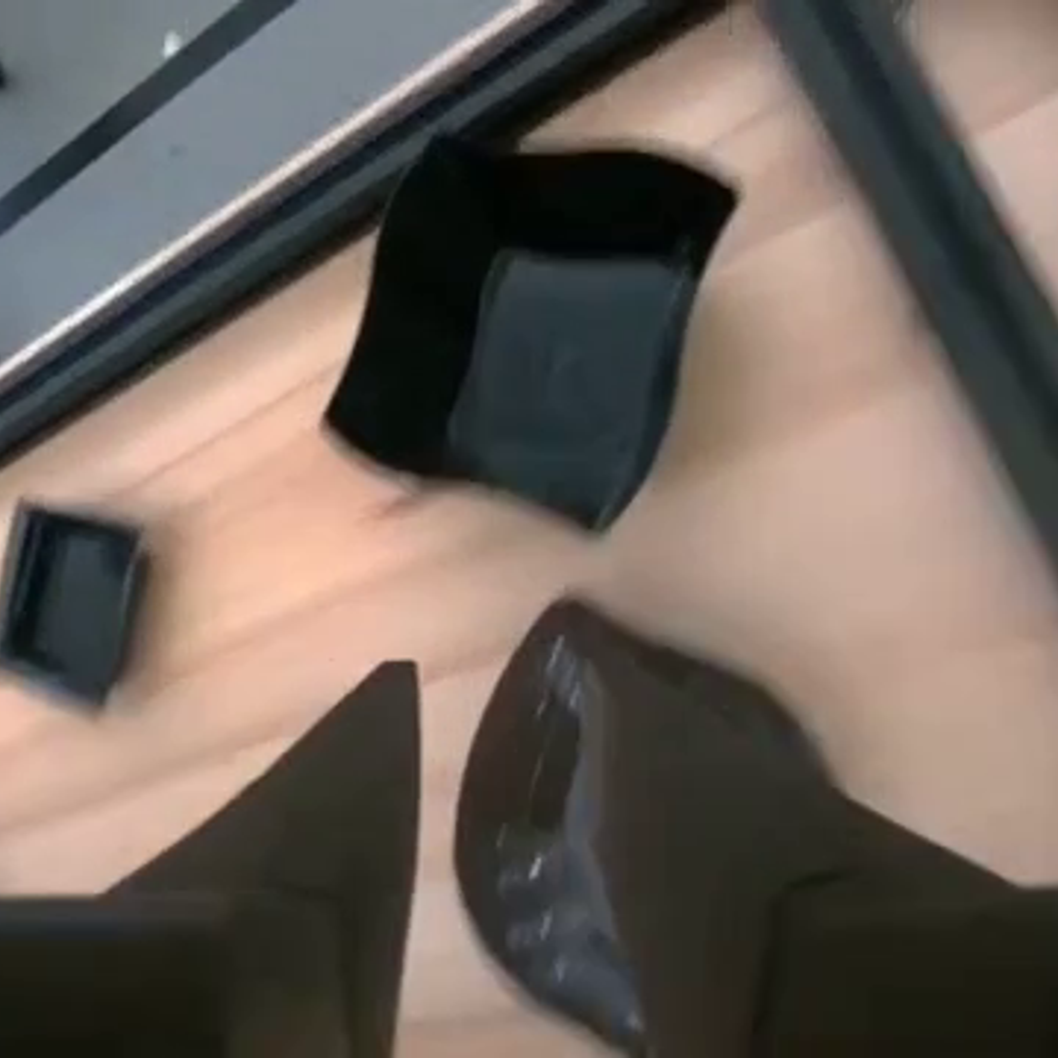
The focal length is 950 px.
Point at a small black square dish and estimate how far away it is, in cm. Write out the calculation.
Position in the image: (504, 395)
Opposite edges: (478, 483), (577, 153)
Size in pixels = √((577 - 478)² + (483 - 153)²) = 345 px
Real size ≈ 8.6 cm
Distance from the camera = focal length · real size / size in pixels = 950 · 8.6 / 345 = 23.7 cm
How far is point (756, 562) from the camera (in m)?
0.224
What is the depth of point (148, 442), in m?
0.322
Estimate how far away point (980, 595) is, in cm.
20.1
